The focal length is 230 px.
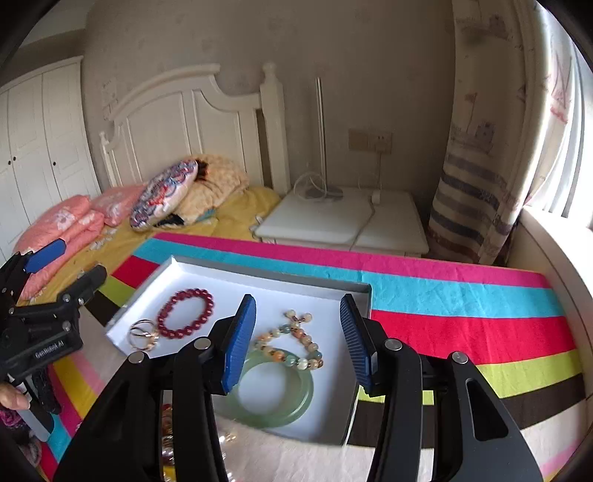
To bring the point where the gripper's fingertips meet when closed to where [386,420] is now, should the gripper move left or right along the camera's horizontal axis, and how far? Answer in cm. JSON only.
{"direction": "right", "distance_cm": 2.2}

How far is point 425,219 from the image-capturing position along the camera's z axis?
86.9 cm

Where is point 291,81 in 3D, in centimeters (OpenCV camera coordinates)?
(-2.6, -66.6, 75.7)

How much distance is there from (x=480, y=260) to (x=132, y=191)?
1639 mm

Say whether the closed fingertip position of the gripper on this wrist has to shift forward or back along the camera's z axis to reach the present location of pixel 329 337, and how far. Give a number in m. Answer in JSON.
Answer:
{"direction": "forward", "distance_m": 0.093}

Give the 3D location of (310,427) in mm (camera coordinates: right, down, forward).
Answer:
(10, 152, 146)

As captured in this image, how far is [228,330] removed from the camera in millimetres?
85

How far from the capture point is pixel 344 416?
0.149 meters

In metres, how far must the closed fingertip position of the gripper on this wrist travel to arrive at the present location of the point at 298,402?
0.093

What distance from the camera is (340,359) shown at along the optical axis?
0.650 feet

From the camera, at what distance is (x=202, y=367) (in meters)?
0.063

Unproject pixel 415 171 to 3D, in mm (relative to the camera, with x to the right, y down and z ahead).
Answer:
(484, -306, 821)

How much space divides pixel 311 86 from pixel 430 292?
860 mm

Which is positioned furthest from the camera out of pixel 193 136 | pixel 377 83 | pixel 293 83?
pixel 193 136

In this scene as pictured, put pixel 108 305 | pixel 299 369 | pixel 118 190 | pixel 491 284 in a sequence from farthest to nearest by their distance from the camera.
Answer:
pixel 118 190, pixel 108 305, pixel 491 284, pixel 299 369

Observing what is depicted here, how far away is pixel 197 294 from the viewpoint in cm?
27.8

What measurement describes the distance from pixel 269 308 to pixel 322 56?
2.997 feet

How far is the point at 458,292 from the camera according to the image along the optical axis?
247 millimetres

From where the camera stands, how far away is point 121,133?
1.077 meters

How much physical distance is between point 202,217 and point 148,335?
2.134 ft

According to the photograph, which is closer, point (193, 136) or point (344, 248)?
point (344, 248)

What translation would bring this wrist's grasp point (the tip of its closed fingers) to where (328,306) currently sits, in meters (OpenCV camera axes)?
(0.034, 0.033, 0.125)

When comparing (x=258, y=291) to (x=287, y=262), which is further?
(x=287, y=262)

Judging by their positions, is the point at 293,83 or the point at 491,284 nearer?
the point at 491,284

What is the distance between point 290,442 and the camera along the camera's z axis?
0.136 metres

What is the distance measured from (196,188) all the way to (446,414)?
3.130 ft

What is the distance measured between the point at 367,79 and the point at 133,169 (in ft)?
4.953
